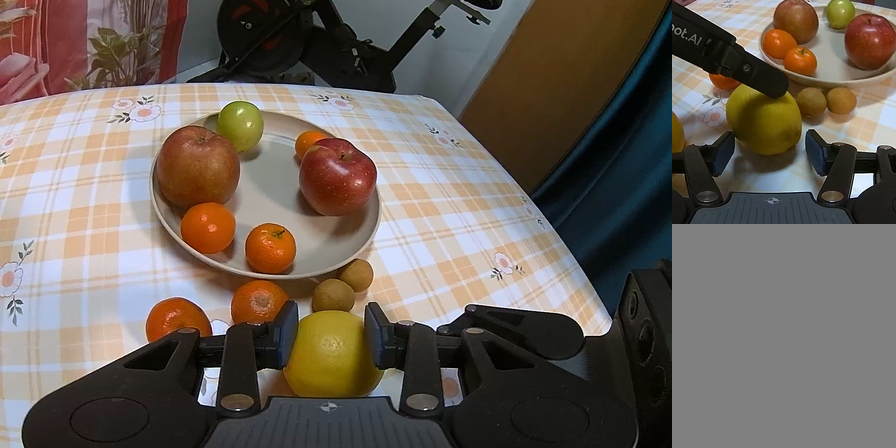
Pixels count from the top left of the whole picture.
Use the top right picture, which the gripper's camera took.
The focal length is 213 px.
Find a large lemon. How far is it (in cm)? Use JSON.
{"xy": [763, 119], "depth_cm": 12.9}
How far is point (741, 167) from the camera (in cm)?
16.8
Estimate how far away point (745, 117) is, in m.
0.132
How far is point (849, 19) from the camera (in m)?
0.290
